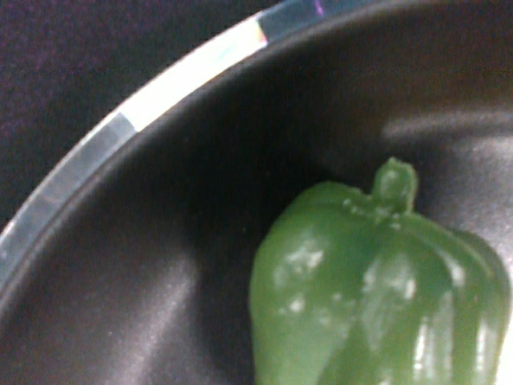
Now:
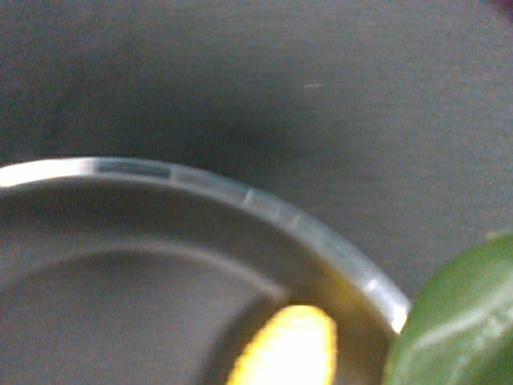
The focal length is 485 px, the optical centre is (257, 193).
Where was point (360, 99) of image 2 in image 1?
out of view
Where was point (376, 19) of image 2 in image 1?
out of view
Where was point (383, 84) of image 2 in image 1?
out of view
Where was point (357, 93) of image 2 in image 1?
out of view
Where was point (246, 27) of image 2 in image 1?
out of view
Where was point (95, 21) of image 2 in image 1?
out of view
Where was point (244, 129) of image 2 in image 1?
out of view
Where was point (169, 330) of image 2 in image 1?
out of view
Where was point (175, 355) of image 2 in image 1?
out of view
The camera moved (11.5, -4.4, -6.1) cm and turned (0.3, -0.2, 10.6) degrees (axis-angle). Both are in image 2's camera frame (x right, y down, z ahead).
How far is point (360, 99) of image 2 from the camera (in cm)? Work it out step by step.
Same point in image 1: out of view, so can't triangulate
Depth by eye ≈ 17.7 cm
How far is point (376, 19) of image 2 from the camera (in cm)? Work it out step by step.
Same point in image 1: out of view, so can't triangulate
Depth by eye ≈ 17.7 cm
